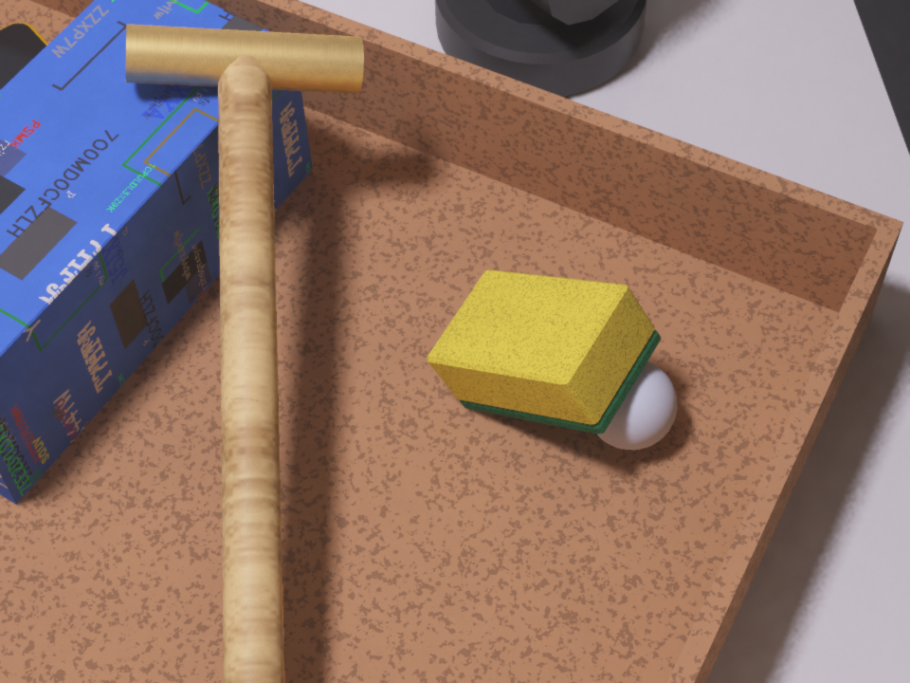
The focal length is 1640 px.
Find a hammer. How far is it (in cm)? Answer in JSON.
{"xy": [247, 296], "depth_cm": 71.8}
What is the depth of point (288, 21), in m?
0.849
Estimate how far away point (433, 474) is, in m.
0.774
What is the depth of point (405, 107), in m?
0.859
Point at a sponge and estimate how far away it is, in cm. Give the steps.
Position in the image: (545, 349)
Edge pixels: (446, 327), (644, 366)
Apparent size = sqrt((644 - 446)**2 + (366 - 327)**2) = 202 px
True size ~ 9.7 cm
Distance = focal length * true size / apparent size = 1640 * 9.7 / 202 = 78.8 cm
